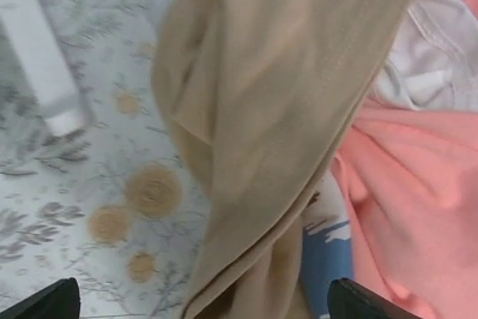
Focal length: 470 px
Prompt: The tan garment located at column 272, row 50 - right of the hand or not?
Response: yes

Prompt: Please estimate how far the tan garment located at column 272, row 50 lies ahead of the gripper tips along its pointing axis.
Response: ~10.2 cm

